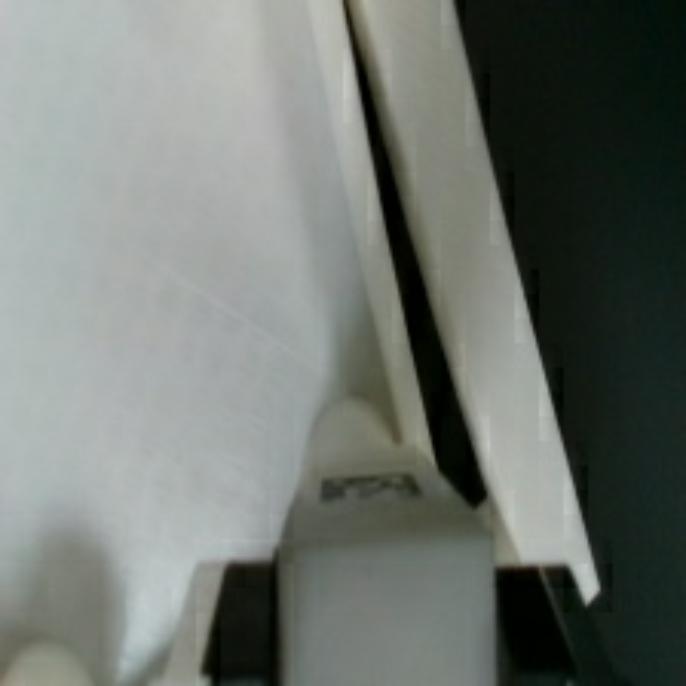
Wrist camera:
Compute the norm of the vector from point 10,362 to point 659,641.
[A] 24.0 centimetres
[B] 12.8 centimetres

A

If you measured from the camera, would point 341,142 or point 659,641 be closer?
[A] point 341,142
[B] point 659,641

A

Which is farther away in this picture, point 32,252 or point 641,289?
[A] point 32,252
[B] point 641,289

B

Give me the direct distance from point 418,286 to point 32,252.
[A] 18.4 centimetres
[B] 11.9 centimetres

B

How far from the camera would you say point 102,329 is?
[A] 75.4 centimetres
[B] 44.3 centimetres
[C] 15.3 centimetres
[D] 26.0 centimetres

C

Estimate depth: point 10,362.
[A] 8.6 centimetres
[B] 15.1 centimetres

B

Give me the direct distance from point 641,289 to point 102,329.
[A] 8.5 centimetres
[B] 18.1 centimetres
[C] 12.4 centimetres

B

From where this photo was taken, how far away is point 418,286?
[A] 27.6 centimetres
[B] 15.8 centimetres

B

